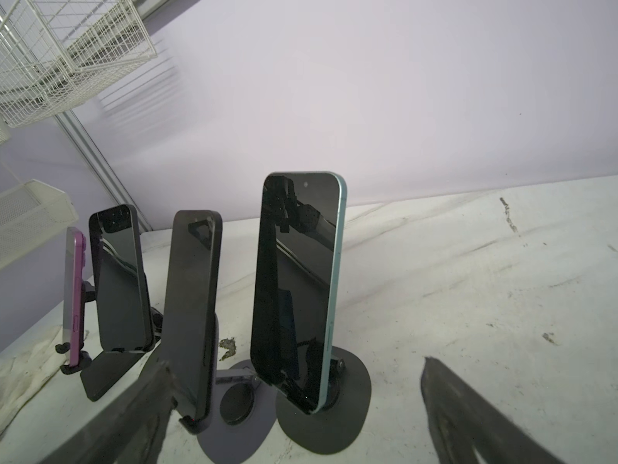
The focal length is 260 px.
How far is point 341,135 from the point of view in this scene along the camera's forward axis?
436 mm

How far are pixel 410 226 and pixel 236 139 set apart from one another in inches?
13.93

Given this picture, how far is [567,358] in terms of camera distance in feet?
0.670

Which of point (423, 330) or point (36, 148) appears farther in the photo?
point (36, 148)

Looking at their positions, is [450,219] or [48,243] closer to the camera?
[450,219]

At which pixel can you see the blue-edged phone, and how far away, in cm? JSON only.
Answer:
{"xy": [295, 290], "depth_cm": 17.9}

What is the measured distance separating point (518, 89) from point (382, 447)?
401 mm

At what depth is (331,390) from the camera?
9.04 inches

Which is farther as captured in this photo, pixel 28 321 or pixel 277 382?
pixel 28 321

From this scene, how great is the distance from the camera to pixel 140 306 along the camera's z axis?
0.259 m

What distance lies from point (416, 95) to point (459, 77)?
2.07 inches

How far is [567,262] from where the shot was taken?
0.863 feet

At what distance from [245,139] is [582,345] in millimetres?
501

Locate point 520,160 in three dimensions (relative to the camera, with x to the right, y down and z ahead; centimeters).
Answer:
(29.3, -9.3, 38.1)

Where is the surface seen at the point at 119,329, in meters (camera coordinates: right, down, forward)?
(-0.209, 0.099, 0.274)

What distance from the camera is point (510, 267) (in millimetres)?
277

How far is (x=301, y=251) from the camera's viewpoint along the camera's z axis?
6.88 inches

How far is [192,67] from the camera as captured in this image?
450 mm
